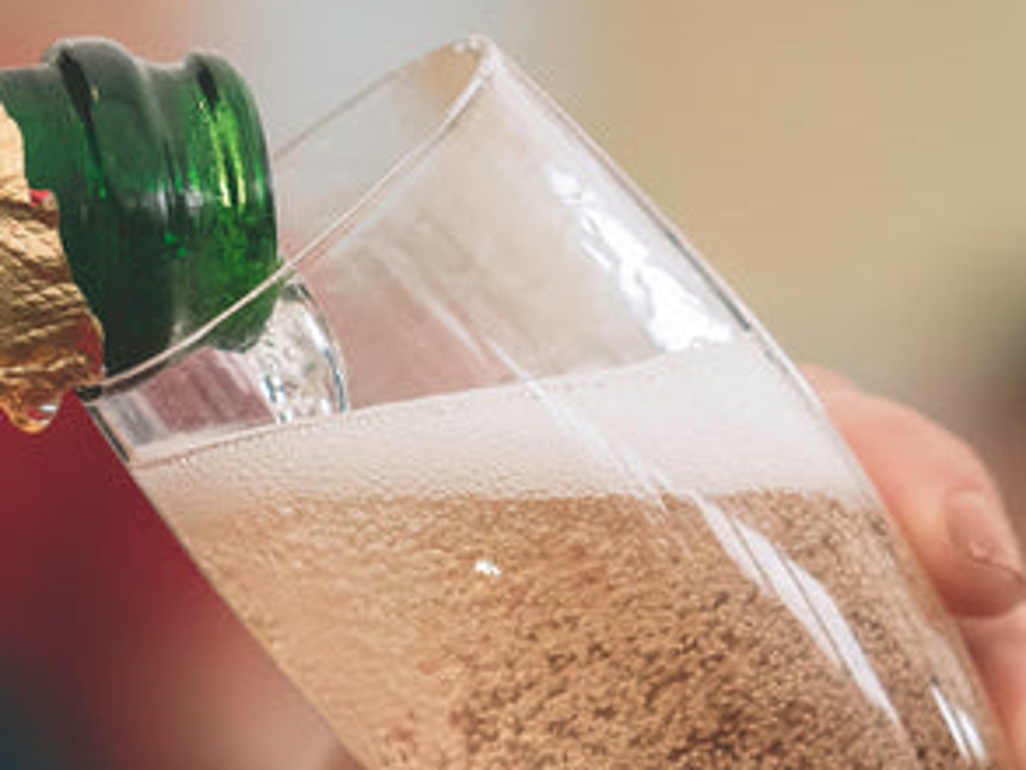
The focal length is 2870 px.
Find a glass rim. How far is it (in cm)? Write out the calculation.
Position in the image: (355, 208)
Edge pixels: (85, 400), (491, 40)
Apparent size = √((491 - 85)² + (400 - 40)²) = 543 px
True size ≈ 5.2 cm
Distance = focal length × true size / apparent size = 2870 × 5.2 / 543 = 27.5 cm
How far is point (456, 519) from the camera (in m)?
0.26
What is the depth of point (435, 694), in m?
0.27
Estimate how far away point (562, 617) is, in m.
0.26
